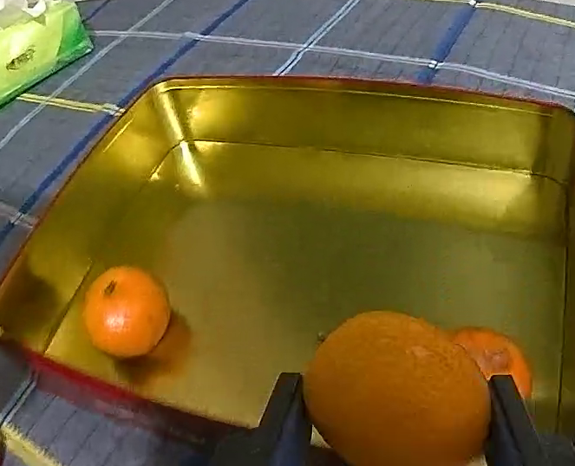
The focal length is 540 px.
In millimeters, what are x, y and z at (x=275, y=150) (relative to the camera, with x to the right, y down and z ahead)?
(-8, -48, 308)

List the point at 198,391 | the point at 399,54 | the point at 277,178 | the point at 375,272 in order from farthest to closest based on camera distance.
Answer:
the point at 399,54 > the point at 277,178 > the point at 375,272 > the point at 198,391

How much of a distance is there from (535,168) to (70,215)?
23.8 centimetres

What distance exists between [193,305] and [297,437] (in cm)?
15.5

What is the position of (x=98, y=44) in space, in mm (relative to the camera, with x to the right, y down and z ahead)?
(-194, -184, 485)

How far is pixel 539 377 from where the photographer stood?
0.187m

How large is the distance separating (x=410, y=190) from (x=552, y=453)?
20.1cm

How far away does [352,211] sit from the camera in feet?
0.878

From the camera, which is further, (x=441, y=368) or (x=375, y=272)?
(x=375, y=272)

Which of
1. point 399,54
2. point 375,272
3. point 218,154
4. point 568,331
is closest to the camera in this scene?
point 568,331

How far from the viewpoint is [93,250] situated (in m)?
0.275

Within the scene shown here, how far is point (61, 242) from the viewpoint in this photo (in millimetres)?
250

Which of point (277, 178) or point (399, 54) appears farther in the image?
point (399, 54)

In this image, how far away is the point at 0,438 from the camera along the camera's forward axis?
220mm

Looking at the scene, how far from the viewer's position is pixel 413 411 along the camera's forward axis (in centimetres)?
9.6

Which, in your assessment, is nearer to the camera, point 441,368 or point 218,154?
point 441,368

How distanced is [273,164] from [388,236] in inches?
3.35

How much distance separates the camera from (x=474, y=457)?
0.319ft

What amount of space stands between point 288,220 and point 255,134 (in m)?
0.065

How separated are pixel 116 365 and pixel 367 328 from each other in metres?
0.165

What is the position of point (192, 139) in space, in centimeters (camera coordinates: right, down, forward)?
(-6.0, -5.8, 32.8)

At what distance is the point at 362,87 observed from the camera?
10.24 inches

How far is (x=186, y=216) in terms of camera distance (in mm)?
290
